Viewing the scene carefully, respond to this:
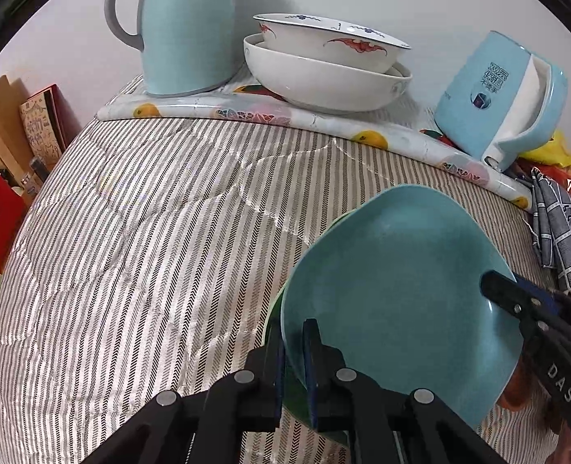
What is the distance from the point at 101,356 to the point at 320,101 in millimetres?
276

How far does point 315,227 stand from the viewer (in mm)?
185

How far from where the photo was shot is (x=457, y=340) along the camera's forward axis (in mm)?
125

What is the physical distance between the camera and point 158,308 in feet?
0.469

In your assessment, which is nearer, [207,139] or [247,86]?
[207,139]

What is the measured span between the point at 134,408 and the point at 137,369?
1.04 inches

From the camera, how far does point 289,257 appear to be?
17.0 cm

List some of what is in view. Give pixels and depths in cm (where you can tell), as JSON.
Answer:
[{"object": "green plate", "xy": [274, 319]}, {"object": "teal plate", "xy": [395, 290], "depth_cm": 13.5}]

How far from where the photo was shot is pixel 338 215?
19.2cm

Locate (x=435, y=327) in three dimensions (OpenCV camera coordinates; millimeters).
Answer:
(95, 58, 130)

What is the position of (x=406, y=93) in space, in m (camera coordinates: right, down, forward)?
(0.200, -0.243, 0.345)

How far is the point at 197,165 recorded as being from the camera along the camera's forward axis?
20.7 cm

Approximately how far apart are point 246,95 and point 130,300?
23.3 centimetres

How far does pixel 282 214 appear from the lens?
0.188 metres

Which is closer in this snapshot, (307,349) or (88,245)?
(307,349)

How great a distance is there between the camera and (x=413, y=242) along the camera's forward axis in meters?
0.139

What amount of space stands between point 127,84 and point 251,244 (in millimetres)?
365

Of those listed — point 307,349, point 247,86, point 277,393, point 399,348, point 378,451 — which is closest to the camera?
point 378,451
